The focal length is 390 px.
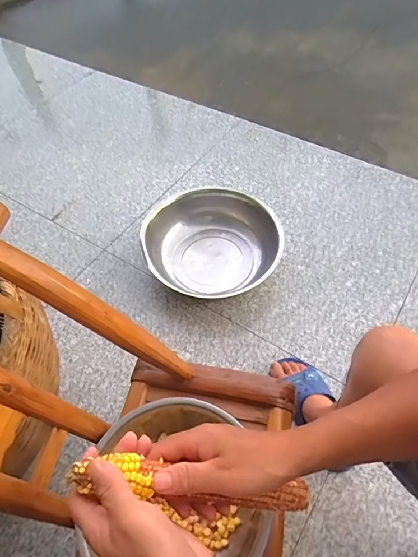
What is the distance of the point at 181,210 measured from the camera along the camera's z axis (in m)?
1.141

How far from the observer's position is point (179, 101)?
1624mm

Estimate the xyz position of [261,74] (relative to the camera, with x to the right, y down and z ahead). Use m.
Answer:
(0.230, -0.886, 1.695)

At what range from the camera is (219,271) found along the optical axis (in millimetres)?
1112

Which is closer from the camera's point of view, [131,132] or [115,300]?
[115,300]

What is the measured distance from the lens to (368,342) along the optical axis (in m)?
0.472

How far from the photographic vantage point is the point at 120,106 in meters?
1.618

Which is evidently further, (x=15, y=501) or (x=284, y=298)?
(x=284, y=298)

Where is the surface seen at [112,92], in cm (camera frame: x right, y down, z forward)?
(-41.5, -79.8, 167.7)

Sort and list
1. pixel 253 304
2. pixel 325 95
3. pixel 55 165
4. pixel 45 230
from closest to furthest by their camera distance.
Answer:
pixel 253 304 → pixel 45 230 → pixel 55 165 → pixel 325 95

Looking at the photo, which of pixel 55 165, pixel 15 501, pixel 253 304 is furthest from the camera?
pixel 55 165

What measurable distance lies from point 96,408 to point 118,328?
50.8 cm

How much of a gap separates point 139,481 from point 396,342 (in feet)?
1.045

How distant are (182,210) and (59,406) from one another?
0.785 metres

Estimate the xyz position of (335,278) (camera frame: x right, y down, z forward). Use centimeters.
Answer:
(35.3, 0.1, 109.2)

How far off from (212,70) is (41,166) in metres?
0.965

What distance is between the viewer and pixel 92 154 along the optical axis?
1441mm

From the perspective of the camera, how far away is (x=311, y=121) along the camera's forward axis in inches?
64.14

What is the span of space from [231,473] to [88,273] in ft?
2.944

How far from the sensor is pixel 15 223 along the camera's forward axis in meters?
1.269

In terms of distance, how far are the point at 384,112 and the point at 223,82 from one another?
2.467ft

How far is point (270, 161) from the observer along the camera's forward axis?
54.65 inches

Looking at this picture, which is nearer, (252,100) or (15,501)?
(15,501)
